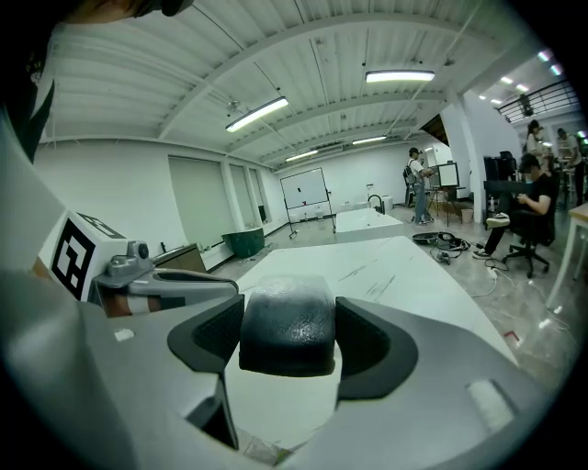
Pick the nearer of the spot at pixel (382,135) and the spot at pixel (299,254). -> the spot at pixel (299,254)
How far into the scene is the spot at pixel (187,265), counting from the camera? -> 5.9 feet
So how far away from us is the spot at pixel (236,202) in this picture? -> 12.5 feet
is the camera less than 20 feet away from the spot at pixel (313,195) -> yes
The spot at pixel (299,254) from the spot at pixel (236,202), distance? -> 12.0 feet
